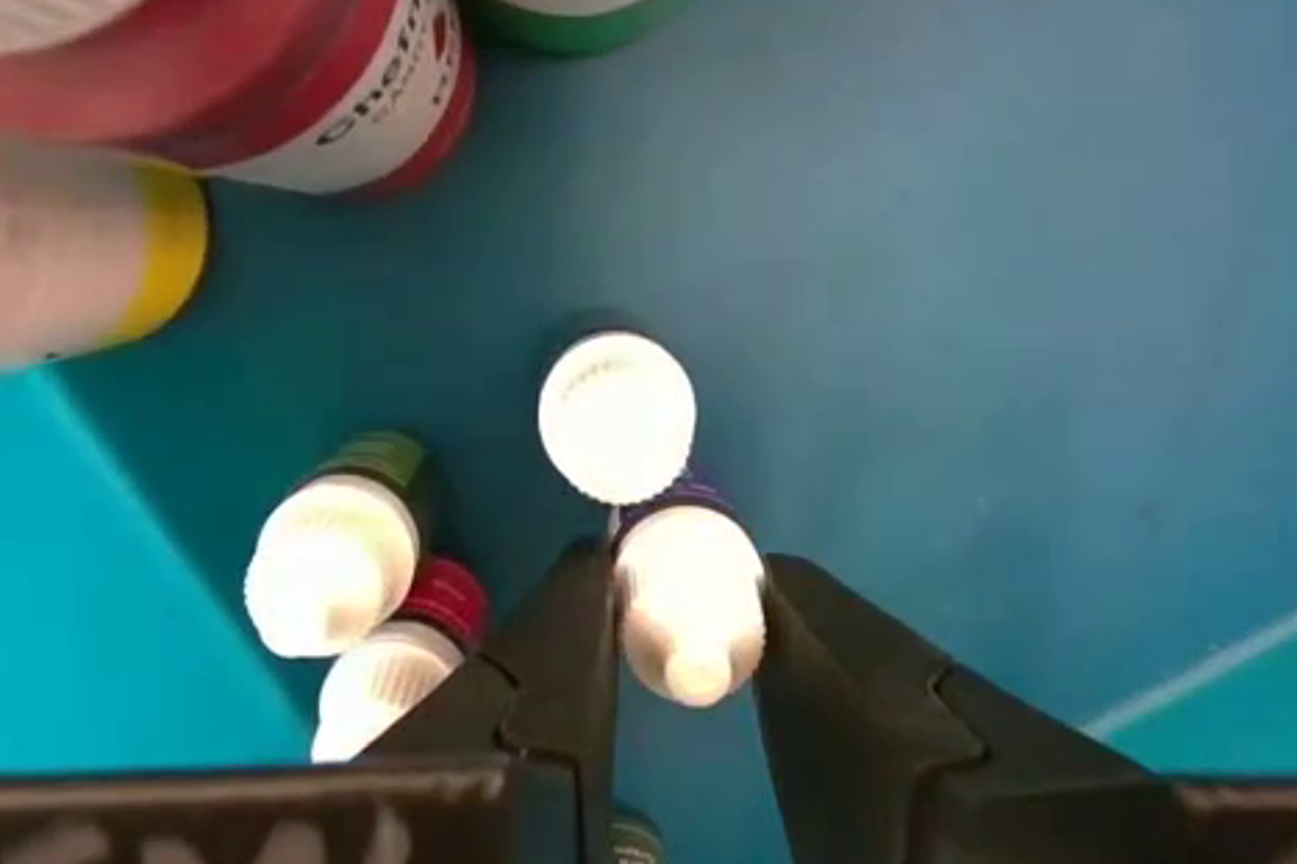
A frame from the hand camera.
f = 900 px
[request] To get the small white-capped bottle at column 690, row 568 onto the white cap at column 615, row 404, is the required image direction down or up?
[reply] up
[request] Is the white cap at column 615, row 404 under 40 millimeters wide?
[reply] yes
